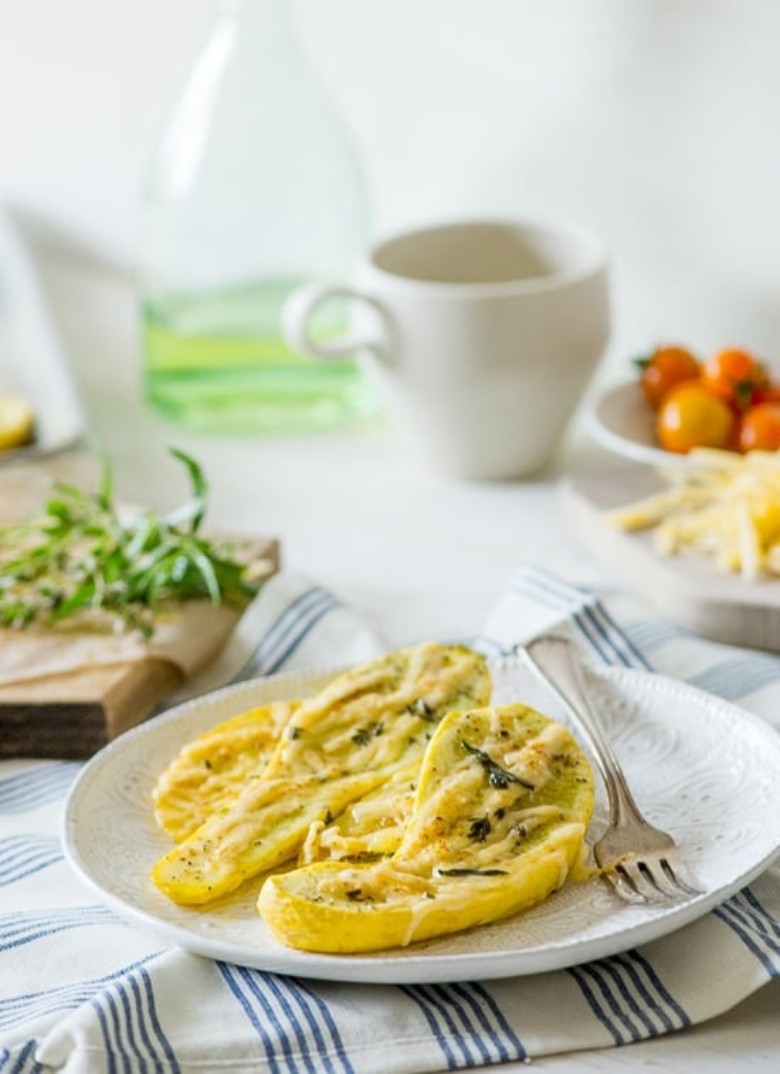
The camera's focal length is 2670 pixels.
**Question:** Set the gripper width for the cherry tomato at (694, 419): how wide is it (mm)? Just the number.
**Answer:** 29

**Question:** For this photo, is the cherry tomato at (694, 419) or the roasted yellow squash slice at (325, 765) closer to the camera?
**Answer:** roasted yellow squash slice

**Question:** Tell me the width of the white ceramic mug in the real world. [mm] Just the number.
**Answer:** 111

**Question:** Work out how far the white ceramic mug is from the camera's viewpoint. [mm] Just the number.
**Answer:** 1128

